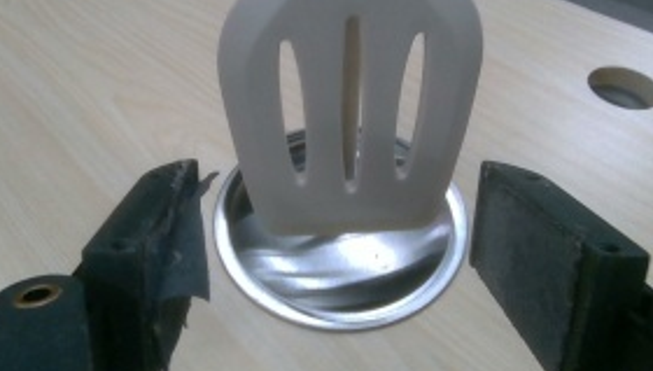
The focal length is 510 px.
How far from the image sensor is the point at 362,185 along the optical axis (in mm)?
167

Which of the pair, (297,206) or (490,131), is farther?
(490,131)

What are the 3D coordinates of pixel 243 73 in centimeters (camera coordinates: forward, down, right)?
(13.7, -3.1, -2.3)

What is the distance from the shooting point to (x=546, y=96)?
14.91 inches

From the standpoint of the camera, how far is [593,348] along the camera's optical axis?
7.6 cm

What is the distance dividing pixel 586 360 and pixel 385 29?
0.291 feet

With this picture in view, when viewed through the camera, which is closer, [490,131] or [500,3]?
[490,131]

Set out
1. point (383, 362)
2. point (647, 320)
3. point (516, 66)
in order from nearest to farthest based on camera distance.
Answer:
point (647, 320)
point (383, 362)
point (516, 66)

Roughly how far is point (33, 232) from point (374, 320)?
0.207 meters

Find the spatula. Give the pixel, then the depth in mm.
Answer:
(353, 78), 146 mm

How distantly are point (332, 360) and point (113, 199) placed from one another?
0.168 metres

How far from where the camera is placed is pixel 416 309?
26.6cm

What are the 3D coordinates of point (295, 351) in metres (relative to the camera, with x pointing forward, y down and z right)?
(0.253, 0.081, -0.016)

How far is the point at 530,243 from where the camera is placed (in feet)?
0.284

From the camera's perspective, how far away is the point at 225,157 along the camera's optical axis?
0.335m

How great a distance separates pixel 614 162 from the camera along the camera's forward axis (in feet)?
1.107

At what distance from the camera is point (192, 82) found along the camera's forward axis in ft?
1.264
